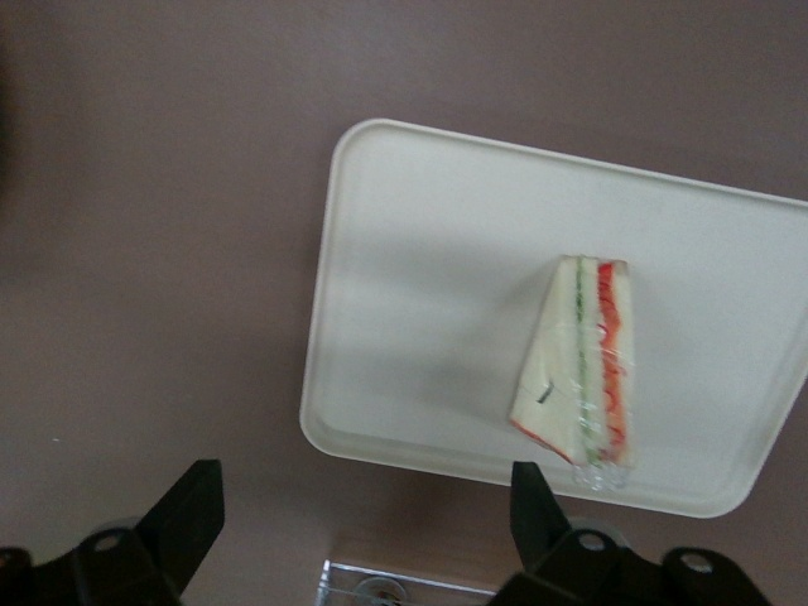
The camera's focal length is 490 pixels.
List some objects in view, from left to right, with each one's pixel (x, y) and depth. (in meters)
- white tray: [439, 250]; 0.363 m
- wrapped sandwich: [573, 398]; 0.309 m

